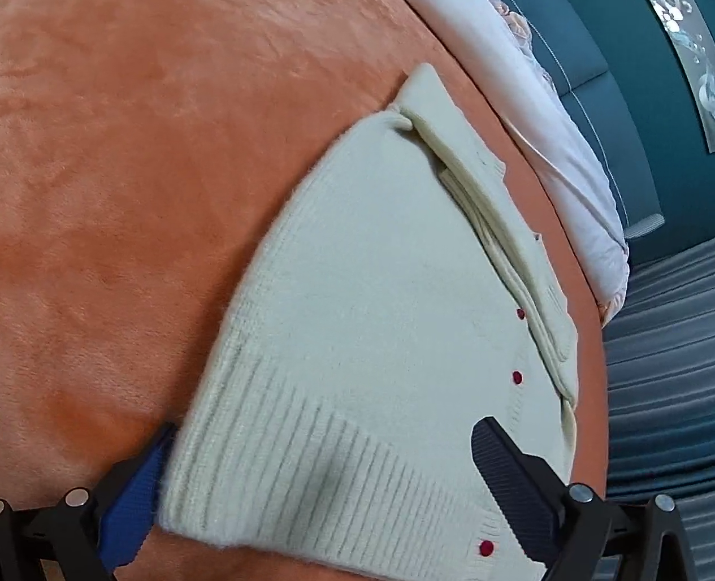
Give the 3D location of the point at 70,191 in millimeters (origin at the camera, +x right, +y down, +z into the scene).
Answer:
(-97, -37, 87)

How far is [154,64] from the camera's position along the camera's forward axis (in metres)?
0.123

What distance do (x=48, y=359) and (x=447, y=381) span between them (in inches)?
7.67

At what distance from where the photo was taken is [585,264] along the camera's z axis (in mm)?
1159

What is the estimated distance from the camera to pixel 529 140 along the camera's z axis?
83.6cm

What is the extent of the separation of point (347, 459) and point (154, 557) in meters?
0.084

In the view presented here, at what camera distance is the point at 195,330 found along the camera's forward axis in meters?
0.112

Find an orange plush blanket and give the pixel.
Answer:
(74, 178)

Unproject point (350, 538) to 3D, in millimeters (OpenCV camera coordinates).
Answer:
(-1, 101, 116)

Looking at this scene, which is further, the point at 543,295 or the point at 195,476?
the point at 543,295

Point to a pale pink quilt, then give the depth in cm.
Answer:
(542, 122), 79.8 cm

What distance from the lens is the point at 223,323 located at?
0.104 metres

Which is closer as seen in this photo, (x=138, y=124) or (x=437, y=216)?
(x=138, y=124)

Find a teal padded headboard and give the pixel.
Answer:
[571,26]

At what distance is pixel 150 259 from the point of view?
0.345ft

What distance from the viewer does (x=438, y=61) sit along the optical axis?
0.550 metres

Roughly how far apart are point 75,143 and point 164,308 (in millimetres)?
76

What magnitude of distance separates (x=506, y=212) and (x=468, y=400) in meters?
0.214

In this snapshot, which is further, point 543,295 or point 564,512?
point 543,295

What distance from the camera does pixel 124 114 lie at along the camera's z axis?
0.108m
